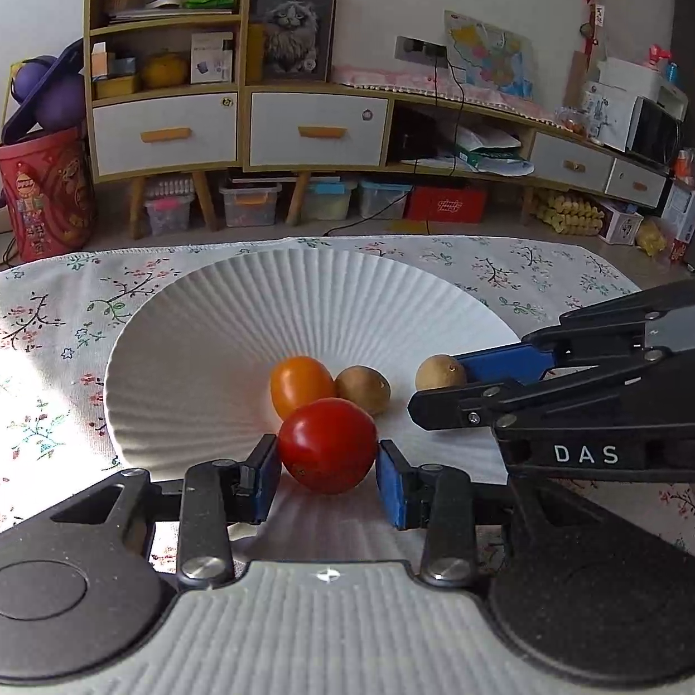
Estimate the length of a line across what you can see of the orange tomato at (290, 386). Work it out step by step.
True size ≈ 2.9 cm
Endpoints: (270, 396), (327, 369)
Size in the image = √((327 - 270)² + (396 - 369)²) = 63 px
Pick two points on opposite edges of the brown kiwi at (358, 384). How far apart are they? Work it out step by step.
True size ≈ 2.8 cm
Endpoints: (339, 373), (389, 402)
Size in the image = √((389 - 339)² + (402 - 373)²) = 58 px
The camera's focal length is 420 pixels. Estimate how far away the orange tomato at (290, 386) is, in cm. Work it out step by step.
Distance = focal length × true size / size in the image = 420 × 2.9 / 63 = 19.3 cm
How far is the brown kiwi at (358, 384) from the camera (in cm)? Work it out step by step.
Distance = focal length × true size / size in the image = 420 × 2.8 / 58 = 20.3 cm
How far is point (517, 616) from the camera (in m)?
0.04
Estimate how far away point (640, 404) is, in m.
0.09
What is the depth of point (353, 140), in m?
0.98
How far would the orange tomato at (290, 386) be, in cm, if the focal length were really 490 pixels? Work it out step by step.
Distance = focal length × true size / size in the image = 490 × 2.9 / 63 = 22.6 cm
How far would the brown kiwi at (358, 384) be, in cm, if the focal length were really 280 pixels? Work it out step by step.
Distance = focal length × true size / size in the image = 280 × 2.8 / 58 = 13.5 cm
